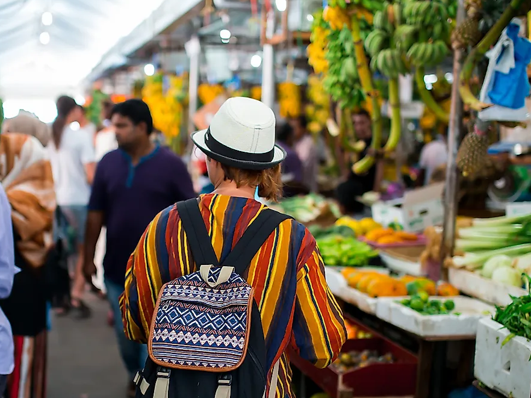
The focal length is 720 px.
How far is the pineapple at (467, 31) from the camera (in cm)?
374.8
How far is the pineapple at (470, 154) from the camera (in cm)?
384.6
